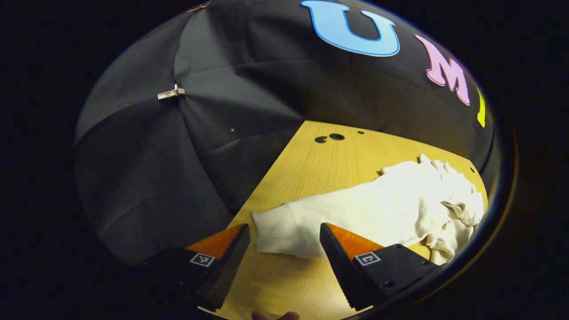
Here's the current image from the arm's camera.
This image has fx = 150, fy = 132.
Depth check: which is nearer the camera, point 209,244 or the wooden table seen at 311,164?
Point 209,244, it seems.
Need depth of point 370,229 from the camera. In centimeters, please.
I'd say 16.8 centimeters.
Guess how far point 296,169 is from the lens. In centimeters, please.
Close to 31.1 centimeters.
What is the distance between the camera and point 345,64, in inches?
Depth: 12.3 inches.
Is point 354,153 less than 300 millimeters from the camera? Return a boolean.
False
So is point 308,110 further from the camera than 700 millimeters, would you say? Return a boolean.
False
